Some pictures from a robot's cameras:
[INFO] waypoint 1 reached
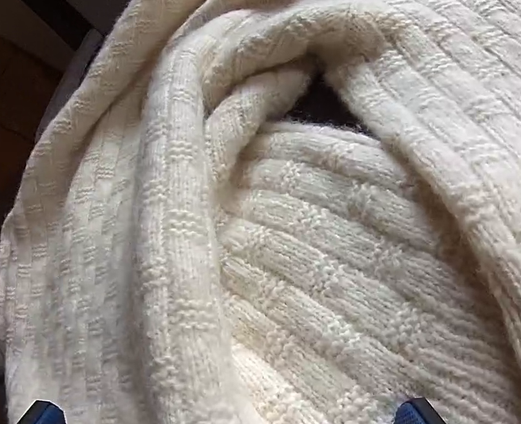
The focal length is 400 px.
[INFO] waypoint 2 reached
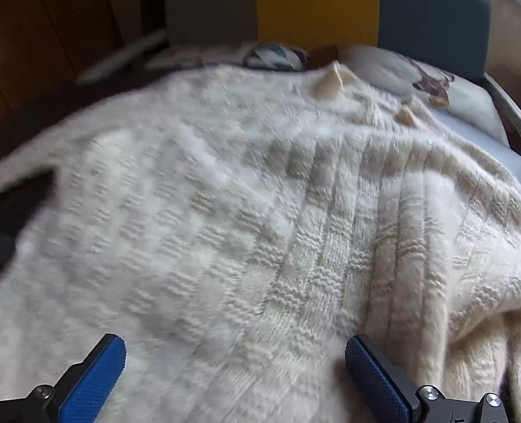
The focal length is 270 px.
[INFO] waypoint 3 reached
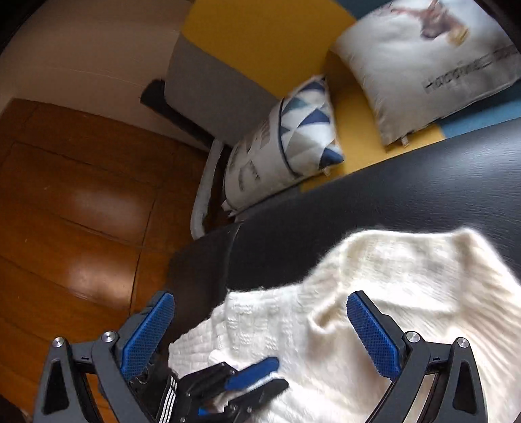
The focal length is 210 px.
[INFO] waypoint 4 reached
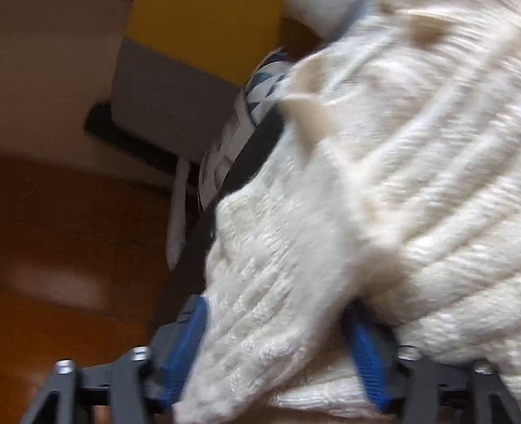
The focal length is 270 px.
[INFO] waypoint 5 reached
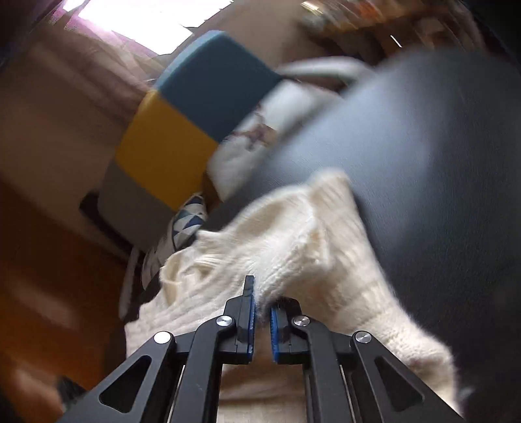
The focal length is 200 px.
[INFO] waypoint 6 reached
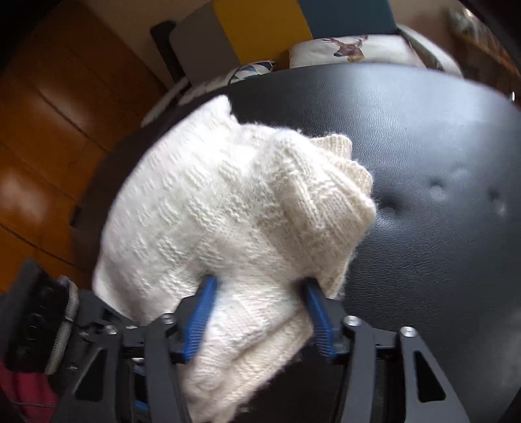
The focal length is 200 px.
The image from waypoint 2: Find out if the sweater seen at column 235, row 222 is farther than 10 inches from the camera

No

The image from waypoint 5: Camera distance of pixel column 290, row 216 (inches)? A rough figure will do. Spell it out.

Seven inches

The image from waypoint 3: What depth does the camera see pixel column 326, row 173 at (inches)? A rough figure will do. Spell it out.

Eighteen inches

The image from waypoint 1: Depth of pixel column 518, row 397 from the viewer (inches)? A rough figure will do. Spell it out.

Three inches

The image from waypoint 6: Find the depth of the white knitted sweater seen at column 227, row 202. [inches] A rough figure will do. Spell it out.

Four inches

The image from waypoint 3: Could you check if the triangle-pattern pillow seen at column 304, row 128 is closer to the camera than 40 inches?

Yes

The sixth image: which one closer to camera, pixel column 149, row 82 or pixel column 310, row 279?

Pixel column 310, row 279

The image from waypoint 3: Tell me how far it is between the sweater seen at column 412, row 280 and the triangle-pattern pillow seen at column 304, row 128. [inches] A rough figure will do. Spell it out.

Seventeen inches

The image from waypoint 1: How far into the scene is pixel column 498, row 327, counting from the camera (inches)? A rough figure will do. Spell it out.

Four inches

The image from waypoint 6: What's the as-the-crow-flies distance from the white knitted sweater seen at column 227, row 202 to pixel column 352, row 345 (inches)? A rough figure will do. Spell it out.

Four inches

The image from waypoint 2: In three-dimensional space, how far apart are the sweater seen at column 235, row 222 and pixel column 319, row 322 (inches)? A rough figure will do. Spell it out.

Three inches

